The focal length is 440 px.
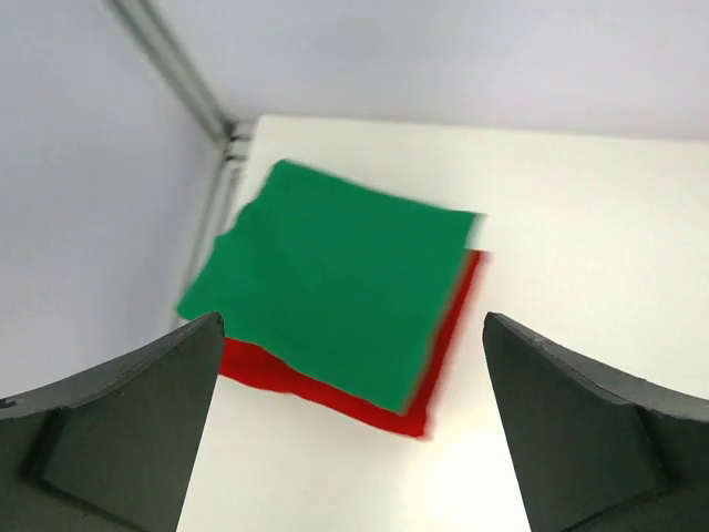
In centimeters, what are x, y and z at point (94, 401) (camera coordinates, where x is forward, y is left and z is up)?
(7.7, 4.7, -2.2)

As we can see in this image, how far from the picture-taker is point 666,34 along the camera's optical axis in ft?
1.12

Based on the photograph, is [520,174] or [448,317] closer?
[448,317]

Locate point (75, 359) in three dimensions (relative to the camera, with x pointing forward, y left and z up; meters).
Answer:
(0.388, 0.253, -0.075)

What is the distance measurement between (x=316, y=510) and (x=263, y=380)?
0.13 metres

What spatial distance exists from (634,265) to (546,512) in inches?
16.08

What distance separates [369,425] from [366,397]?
2.6 centimetres

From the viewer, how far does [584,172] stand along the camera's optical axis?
1.524 feet

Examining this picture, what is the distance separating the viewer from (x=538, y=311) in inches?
16.96

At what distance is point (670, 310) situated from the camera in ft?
1.35

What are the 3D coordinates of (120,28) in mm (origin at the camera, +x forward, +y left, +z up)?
(389, 216, 227)

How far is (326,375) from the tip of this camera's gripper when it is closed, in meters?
0.26

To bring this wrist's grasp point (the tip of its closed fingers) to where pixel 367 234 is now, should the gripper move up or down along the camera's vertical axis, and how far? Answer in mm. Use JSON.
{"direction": "up", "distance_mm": 61}

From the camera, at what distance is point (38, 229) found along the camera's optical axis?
336 mm

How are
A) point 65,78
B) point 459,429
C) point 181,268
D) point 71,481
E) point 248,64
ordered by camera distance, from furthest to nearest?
point 181,268 > point 248,64 > point 459,429 > point 65,78 > point 71,481

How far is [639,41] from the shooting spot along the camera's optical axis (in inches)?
13.88

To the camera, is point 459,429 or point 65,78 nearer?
point 65,78

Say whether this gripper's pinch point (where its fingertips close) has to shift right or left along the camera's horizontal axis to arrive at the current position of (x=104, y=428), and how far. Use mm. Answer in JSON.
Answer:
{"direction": "left", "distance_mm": 45}

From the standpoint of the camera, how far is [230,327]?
1.330 ft

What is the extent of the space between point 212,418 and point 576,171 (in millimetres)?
470

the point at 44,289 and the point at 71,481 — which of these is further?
the point at 44,289

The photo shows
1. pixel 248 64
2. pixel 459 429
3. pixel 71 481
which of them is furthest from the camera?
pixel 248 64

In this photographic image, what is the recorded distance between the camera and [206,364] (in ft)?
0.43

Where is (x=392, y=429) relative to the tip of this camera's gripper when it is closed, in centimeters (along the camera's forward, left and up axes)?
(23.5, -3.4, -11.8)

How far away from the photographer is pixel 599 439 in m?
0.08

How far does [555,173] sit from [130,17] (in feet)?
1.48

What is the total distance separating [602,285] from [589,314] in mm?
33
